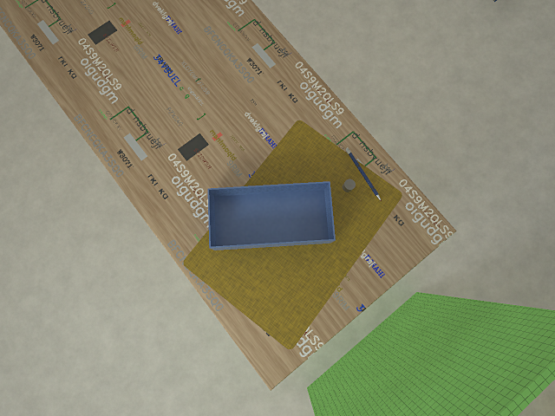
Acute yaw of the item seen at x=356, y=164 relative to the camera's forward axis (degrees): 34°
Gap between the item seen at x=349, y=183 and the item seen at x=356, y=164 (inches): 1.2 inches
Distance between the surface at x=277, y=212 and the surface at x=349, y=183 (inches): 7.0 inches
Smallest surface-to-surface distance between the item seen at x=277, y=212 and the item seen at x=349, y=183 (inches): 1.6 inches
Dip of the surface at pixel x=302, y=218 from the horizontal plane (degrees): 0°
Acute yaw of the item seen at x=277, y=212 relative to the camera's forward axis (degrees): 83°
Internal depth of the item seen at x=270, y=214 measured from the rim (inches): 2.7 inches
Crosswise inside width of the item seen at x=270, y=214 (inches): 4.7 inches
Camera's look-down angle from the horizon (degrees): 80°
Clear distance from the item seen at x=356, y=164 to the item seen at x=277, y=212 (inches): 3.6 inches
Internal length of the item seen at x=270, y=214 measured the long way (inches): 10.0 inches
